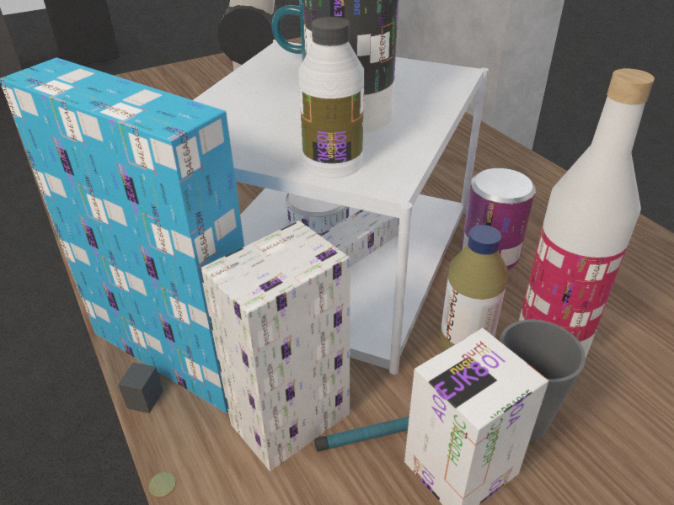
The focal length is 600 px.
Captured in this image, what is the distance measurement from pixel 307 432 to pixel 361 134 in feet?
0.89

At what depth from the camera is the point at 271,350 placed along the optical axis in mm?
451

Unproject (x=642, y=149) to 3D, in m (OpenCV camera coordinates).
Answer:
(1.331, -0.450, 2.615)

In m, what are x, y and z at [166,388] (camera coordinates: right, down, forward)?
(-0.174, 0.138, 0.610)

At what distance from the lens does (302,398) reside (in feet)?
1.68

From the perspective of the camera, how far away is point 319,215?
2.511 ft

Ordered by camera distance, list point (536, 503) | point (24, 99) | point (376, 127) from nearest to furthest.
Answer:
point (24, 99) → point (536, 503) → point (376, 127)

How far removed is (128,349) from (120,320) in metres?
0.05

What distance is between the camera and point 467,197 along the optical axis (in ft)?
2.71

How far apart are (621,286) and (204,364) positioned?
49.9cm

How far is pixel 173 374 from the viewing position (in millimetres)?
608

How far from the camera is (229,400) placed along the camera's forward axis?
541 millimetres

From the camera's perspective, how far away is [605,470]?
21.01 inches

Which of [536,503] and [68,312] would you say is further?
[68,312]

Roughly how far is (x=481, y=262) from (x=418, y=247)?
196 millimetres

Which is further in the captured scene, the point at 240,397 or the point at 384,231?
the point at 384,231

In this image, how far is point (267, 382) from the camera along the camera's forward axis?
1.533 ft
